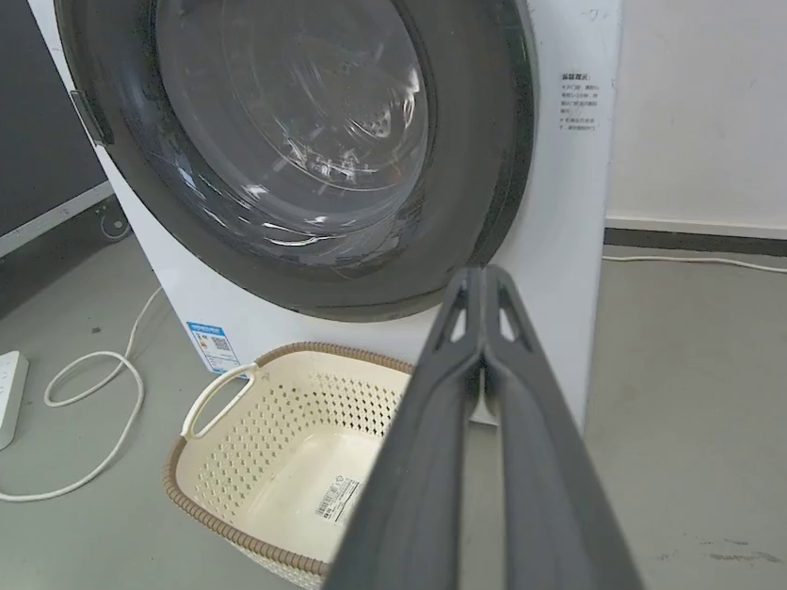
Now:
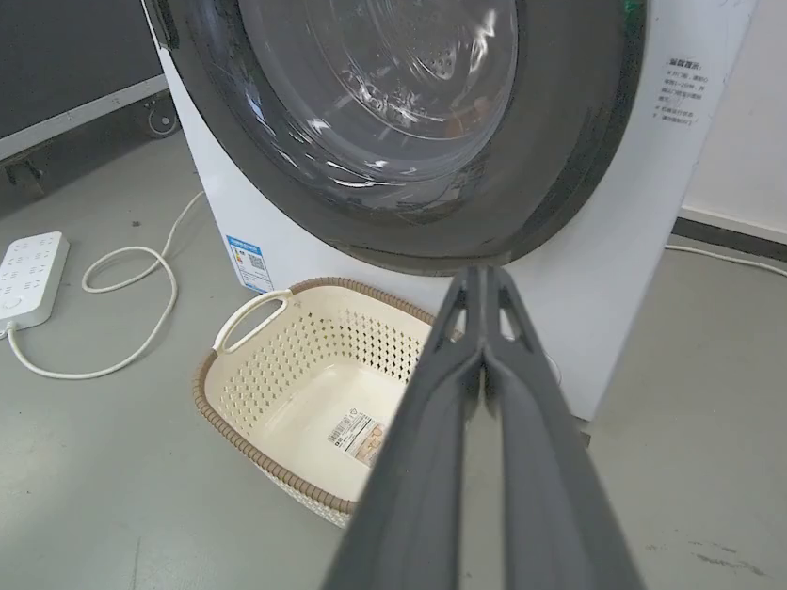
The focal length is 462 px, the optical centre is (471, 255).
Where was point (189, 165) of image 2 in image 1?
[145, 263]
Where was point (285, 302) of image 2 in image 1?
[252, 377]
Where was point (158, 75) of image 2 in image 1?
[104, 180]
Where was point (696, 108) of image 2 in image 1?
[595, 114]
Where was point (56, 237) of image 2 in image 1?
[13, 357]
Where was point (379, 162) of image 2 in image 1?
[320, 218]
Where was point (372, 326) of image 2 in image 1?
[345, 386]
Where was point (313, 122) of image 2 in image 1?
[250, 188]
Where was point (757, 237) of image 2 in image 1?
[706, 234]
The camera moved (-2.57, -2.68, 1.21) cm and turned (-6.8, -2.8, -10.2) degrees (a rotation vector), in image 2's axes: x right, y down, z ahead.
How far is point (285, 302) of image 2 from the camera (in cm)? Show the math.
Same point in image 1: (252, 377)
Lens distortion: small
Corrected for the turn = (252, 377) rotated by (6.8, 2.8, 10.2) degrees = (270, 281)
Parallax in y = 281 - 302 = -21 px
Pixels from centre = 281 - 255 = 26 px
Depth = (focal length * move down - pixels from centre * move ahead) / parallax = (462 * (-2.68) - 26 * 1.21) / (-21) = (-1238.16 - 31.46) / (-21) = -1269.62 / (-21) = 60.5 cm
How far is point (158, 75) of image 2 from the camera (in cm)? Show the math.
Same point in image 1: (104, 180)
Lens distortion: too large to triangulate
Depth by eye ≈ 116.0 cm
